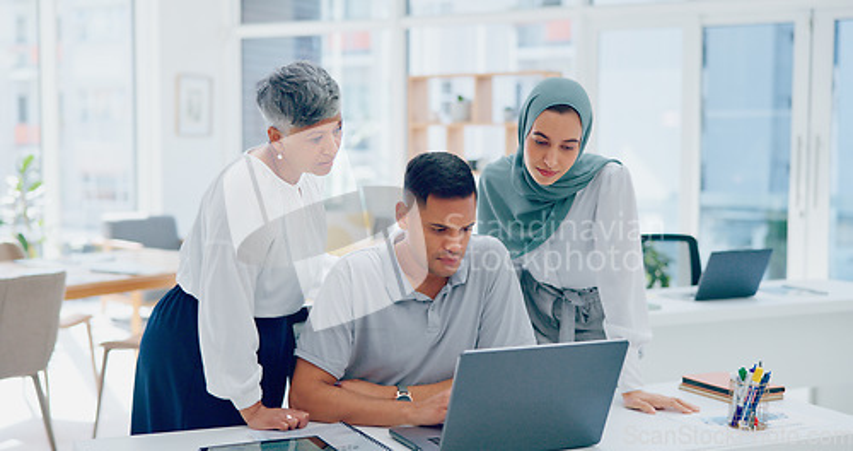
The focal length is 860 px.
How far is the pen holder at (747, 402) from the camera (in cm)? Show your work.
Edges: (748, 380), (748, 430)
Real size ~ 9.6 cm
Size in the image = 430 - 380 = 50 px
Distance from the camera = focal length * real size / size in the image = 860 * 9.6 / 50 = 165.1 cm
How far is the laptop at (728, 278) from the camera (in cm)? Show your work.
Edges: (694, 299), (771, 249)
Real size ~ 32.2 cm
Size in the image = sqrt((771 - 694)**2 + (299 - 249)**2) = 92 px
Distance from the camera = focal length * real size / size in the image = 860 * 32.2 / 92 = 301.0 cm
